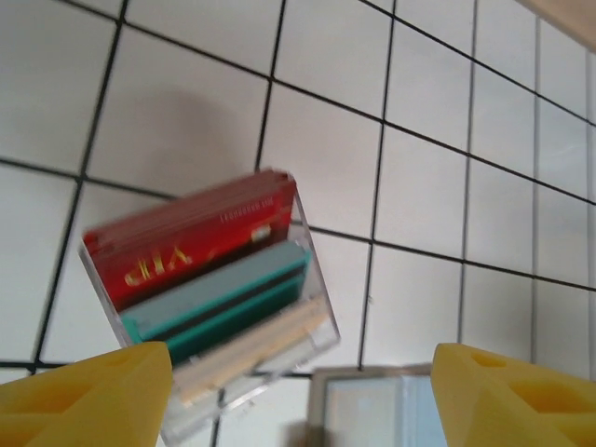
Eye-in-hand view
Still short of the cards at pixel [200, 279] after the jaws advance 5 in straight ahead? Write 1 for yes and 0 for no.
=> 0
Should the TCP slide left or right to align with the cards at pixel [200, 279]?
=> left
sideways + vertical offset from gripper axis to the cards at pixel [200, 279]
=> left 1.7 in, then down 0.9 in
